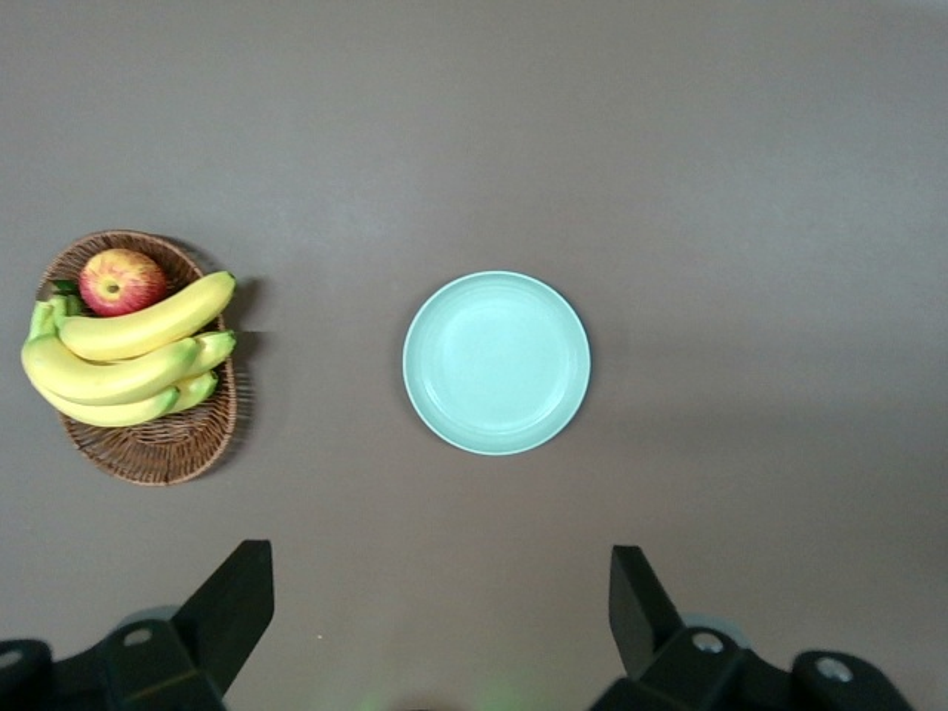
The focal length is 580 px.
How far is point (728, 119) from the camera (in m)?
0.591
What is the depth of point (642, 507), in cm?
65.8
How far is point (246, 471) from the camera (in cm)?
66.5
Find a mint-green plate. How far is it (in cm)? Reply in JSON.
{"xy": [495, 366], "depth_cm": 63.3}
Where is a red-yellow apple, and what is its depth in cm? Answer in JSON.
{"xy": [120, 282], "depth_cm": 56.2}
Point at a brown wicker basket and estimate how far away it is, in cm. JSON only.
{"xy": [166, 451], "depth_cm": 65.2}
